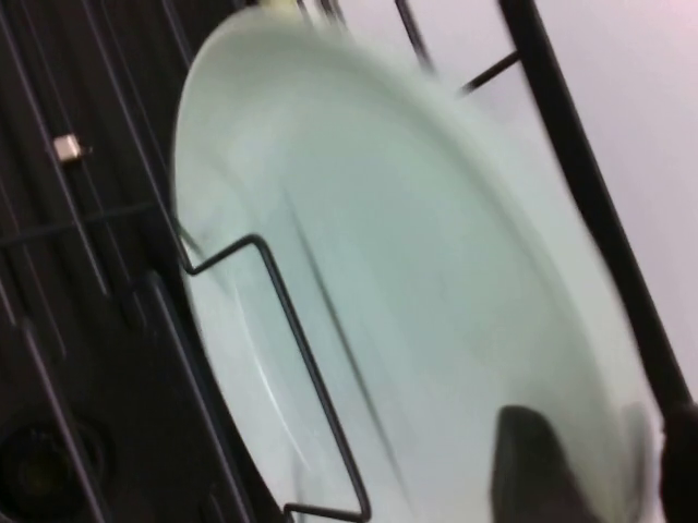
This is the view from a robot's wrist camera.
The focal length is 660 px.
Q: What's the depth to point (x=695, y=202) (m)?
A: 0.180
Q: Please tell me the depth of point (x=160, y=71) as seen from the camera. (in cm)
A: 27.4
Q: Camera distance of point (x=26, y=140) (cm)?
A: 24.7
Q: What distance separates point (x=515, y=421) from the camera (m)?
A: 0.107
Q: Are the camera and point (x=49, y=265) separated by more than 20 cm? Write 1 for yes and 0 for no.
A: 1
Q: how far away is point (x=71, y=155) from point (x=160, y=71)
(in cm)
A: 5.2
